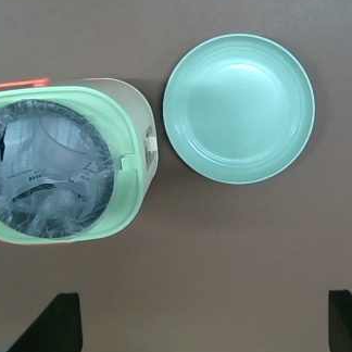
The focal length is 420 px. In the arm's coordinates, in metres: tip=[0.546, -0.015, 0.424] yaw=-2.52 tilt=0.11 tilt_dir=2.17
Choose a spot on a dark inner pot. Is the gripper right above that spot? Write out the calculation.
Dark inner pot: at (47, 166)
Where the gripper would land: (230, 108)
Error right in the image ~ -0.173 m
Error up in the image ~ -0.026 m
Image right, in the arm's axes = (cos(yaw), sin(yaw)) = (cos(-2.52), sin(-2.52)) = (-0.813, -0.582)
Image up, in the arm's axes = (-sin(yaw), cos(yaw)) = (0.582, -0.813)
Move = error right * image right + error up * image up = -0.173 * (-0.813, -0.582) + (-0.026) * (0.582, -0.813) = (0.126, 0.122) m
Goal = tip + move = (0.546, -0.015) + (0.126, 0.122) = (0.672, 0.107) m
Length of the move = sqrt(0.126**2 + 0.122**2) = 0.175 m
Lined up (within 0.02 m)? 0.175 >= 0.02, so no
